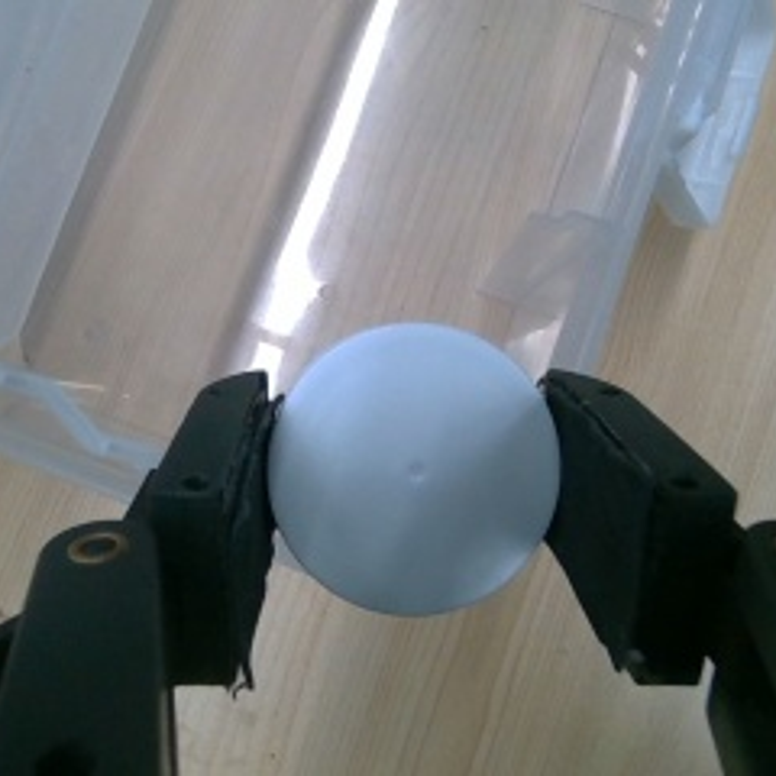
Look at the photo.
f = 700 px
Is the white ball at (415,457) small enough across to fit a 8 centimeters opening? Yes.
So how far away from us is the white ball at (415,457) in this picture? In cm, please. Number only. 8.8
